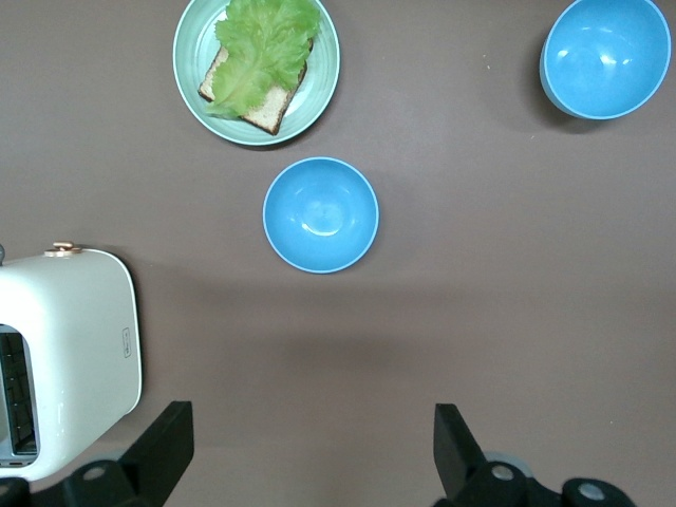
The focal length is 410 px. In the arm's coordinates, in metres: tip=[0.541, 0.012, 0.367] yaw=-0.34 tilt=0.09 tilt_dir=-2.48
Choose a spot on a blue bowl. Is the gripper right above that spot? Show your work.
Blue bowl: pixel (320, 206)
Spot straight below the gripper: (346, 265)
Offset right in the image ≈ -0.033 m
Offset up in the image ≈ 0.069 m
Image right, in the arm's axes = (cos(yaw), sin(yaw)) = (cos(-0.34), sin(-0.34)) = (0.943, -0.333)
Image up, in the arm's axes = (-sin(yaw), cos(yaw)) = (0.333, 0.943)
Move = offset right * image right + offset up * image up = -0.033 * (0.943, -0.333) + 0.069 * (0.333, 0.943) = (-0.008, 0.076) m
Goal = tip + move = (0.541, 0.012) + (-0.008, 0.076) = (0.533, 0.088) m
Distance to move = sqrt((-0.008)^2 + 0.076^2) = 0.076 m
Lined up (within 0.02 m)? 0.076 >= 0.02, so no
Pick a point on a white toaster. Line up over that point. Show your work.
White toaster: pixel (69, 322)
Spot straight below the gripper: (346, 265)
Offset right in the image ≈ -0.284 m
Offset up in the image ≈ -0.041 m
Image right, in the arm's axes = (cos(yaw), sin(yaw)) = (cos(-0.34), sin(-0.34)) = (0.943, -0.333)
Image up, in the arm's axes = (-sin(yaw), cos(yaw)) = (0.333, 0.943)
Move = offset right * image right + offset up * image up = -0.284 * (0.943, -0.333) + (-0.041) * (0.333, 0.943) = (-0.281, 0.056) m
Goal = tip + move = (0.541, 0.012) + (-0.281, 0.056) = (0.260, 0.068) m
Distance to move = sqrt((-0.281)^2 + 0.056^2) = 0.287 m
Lined up already (within 0.02 m)? 0.287 >= 0.02, so no
